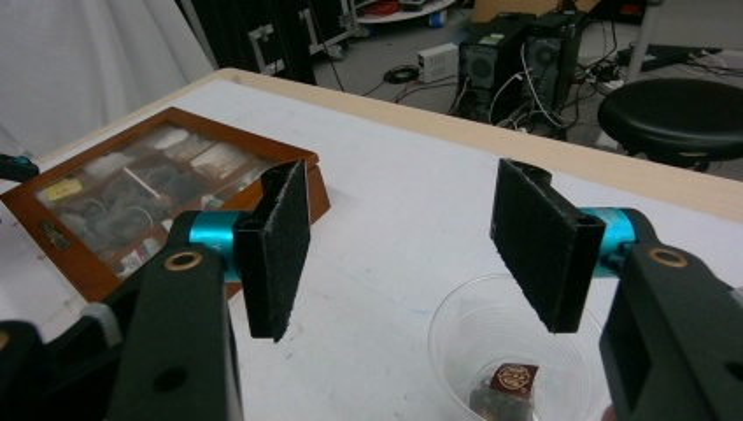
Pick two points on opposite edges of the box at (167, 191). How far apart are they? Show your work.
Physical size ≈ 22.4 cm
Opposite edges: (36, 240), (292, 145)
Apparent size = sqrt((292 - 36)^2 + (240 - 145)^2) = 273 px
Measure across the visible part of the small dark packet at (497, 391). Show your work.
Physical size ≈ 2.9 cm
Opposite edges: (474, 389), (532, 394)
Apparent size = sqrt((532 - 474)^2 + (394 - 389)^2) = 58 px
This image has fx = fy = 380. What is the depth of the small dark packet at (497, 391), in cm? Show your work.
Distance = focal length * physical size / apparent size = 380 * 2.9 / 58 = 19.0 cm
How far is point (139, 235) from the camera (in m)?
0.307
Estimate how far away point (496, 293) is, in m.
0.179
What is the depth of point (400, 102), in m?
1.988
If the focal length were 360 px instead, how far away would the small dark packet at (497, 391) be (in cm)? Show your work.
Distance = focal length * physical size / apparent size = 360 * 2.9 / 58 = 18.0 cm
